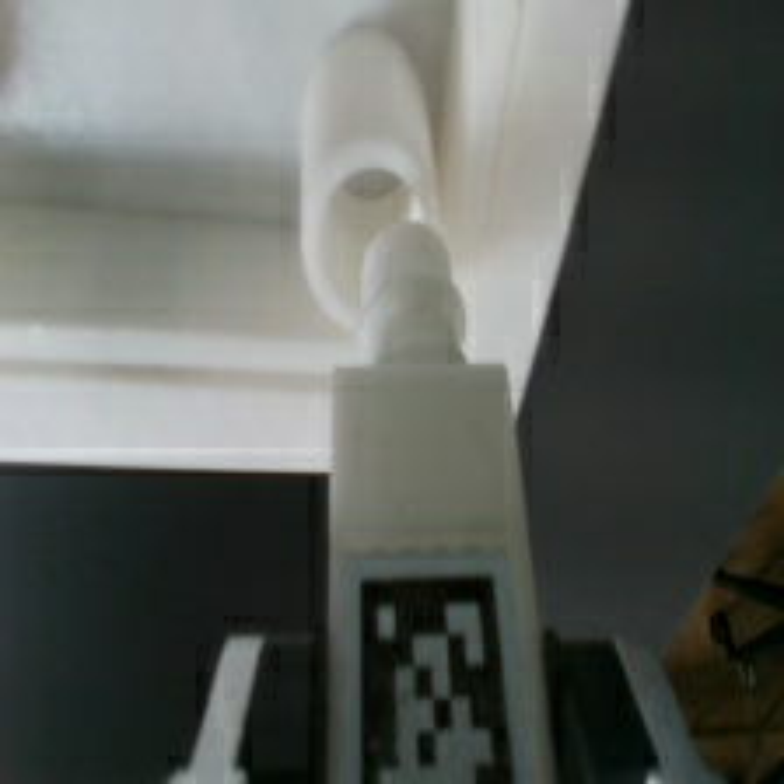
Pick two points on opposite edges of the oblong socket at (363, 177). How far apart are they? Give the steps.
True span ≈ 2.9 cm
Opposite edges: (304, 176), (437, 180)
Span in pixels = √((437 − 304)² + (180 − 176)²) = 133 px
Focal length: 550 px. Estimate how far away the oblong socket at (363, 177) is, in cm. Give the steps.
Depth = focal length × true span / span in pixels = 550 × 2.9 / 133 = 12.0 cm
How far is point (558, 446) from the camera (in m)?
0.213
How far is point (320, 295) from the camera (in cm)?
12.6
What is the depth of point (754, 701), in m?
1.924
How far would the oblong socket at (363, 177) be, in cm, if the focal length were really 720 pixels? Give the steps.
Depth = focal length × true span / span in pixels = 720 × 2.9 / 133 = 15.7 cm
